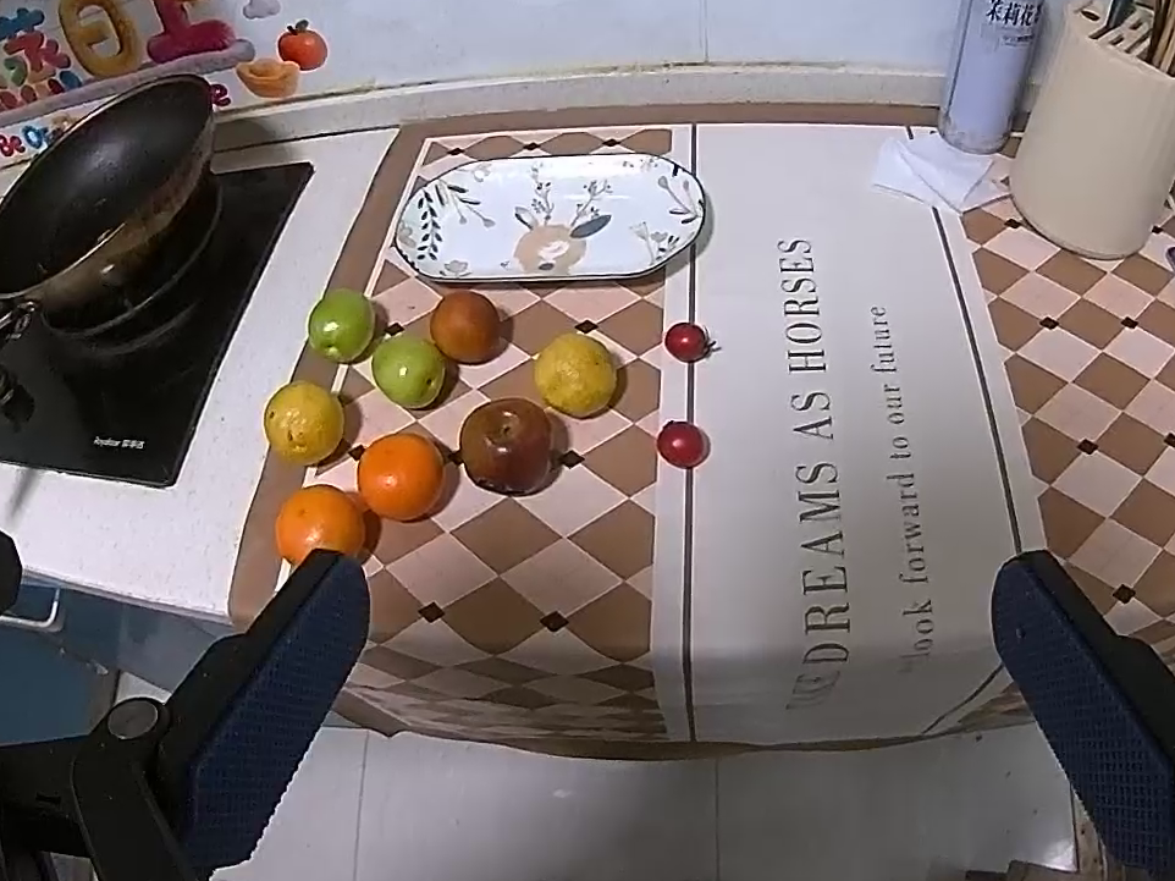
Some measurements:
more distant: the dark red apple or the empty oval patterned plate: the empty oval patterned plate
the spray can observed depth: 62.7 cm
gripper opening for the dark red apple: 6.3 cm
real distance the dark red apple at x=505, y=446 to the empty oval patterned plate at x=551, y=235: 24.4 cm
